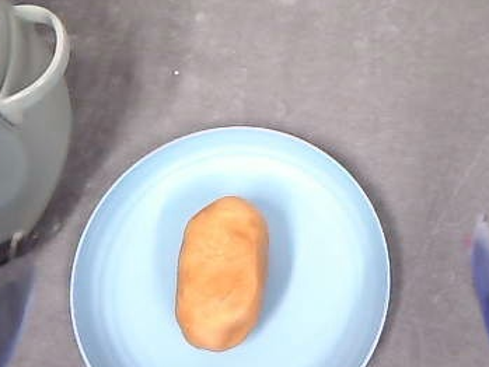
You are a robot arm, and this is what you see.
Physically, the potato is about 9 cm in length.
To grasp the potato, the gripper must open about 5 cm.
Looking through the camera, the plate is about 39 cm away.
